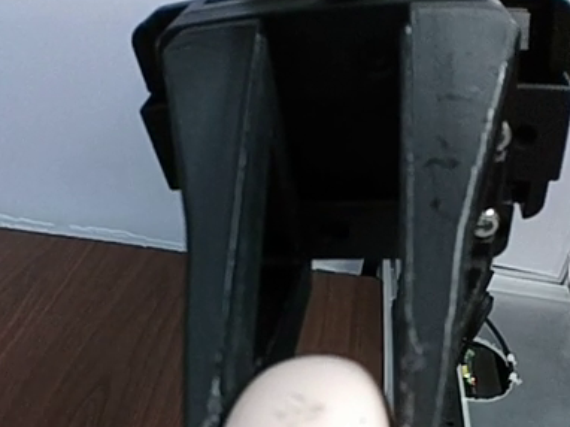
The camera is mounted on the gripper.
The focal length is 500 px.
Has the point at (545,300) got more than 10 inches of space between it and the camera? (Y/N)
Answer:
Y.
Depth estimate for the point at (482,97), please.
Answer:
2.8 inches.
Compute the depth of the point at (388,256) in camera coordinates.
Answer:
4.8 inches.
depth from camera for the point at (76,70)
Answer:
25.1 inches.
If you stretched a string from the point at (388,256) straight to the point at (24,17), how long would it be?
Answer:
27.1 inches.
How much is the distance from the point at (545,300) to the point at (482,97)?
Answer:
26.0 inches.
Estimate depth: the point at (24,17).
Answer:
23.9 inches.
